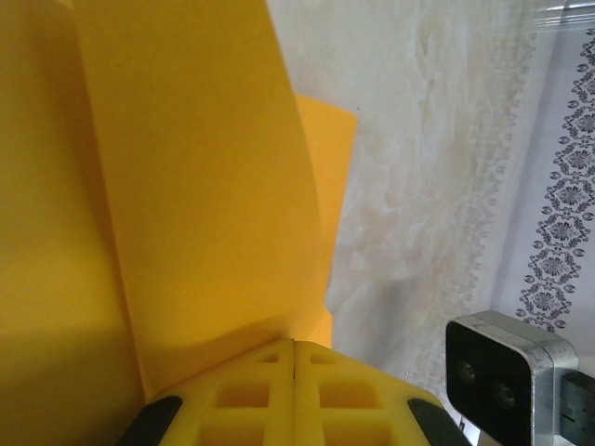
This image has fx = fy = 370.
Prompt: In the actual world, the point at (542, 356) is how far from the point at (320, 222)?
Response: 3.8 inches.

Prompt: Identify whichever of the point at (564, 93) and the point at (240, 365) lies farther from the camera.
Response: The point at (564, 93).

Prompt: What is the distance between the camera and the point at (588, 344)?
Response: 22.3 inches.

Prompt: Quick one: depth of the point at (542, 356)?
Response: 4.8 inches.

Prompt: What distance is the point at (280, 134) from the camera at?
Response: 2.8 inches.

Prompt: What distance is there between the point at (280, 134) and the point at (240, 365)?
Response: 1.9 inches.

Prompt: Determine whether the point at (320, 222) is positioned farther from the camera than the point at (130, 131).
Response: Yes.

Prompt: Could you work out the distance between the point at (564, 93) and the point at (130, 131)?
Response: 30.2 inches.

